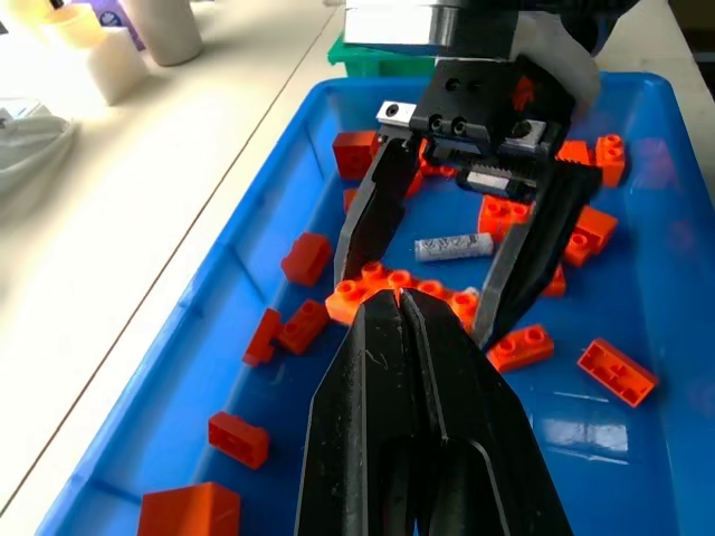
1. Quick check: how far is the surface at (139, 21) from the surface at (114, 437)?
about 49.8 cm
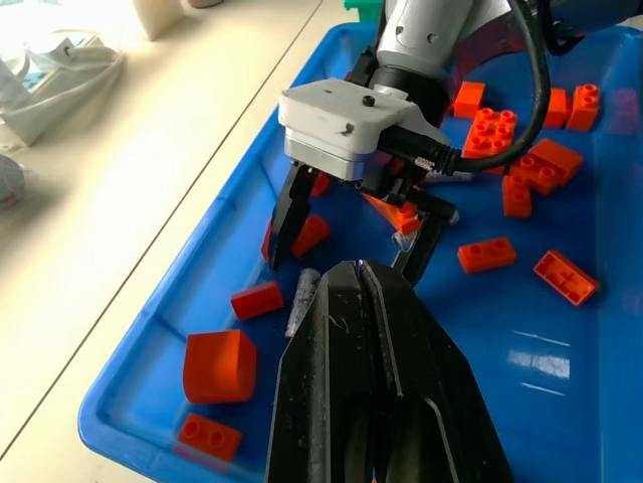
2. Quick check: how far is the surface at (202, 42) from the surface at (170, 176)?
about 23.9 cm
